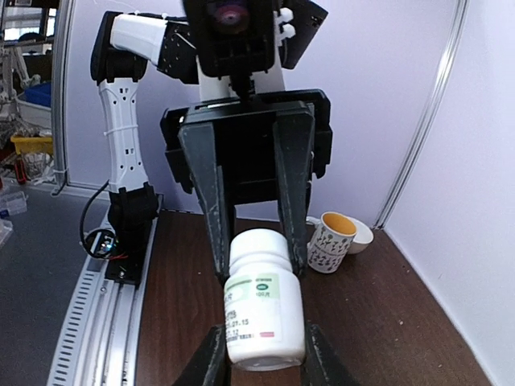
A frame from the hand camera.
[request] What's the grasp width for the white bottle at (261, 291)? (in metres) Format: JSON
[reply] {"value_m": 0.027}
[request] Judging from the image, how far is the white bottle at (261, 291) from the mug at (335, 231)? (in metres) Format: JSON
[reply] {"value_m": 0.543}
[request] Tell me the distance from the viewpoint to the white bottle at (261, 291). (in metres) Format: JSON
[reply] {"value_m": 0.086}
